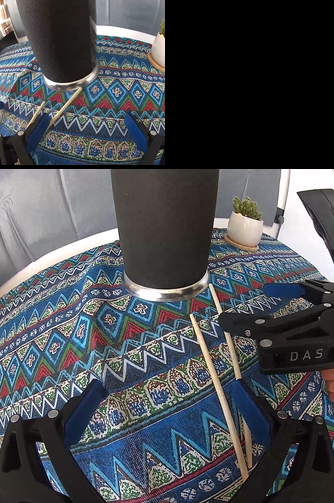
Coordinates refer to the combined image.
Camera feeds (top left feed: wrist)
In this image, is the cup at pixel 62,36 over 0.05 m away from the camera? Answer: Yes.
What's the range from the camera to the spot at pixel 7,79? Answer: 19 cm.
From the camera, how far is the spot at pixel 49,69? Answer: 13 cm.
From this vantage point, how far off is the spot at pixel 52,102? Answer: 13 cm.
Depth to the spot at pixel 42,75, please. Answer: 17 cm.
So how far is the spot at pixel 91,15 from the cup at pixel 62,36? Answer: 4 cm.
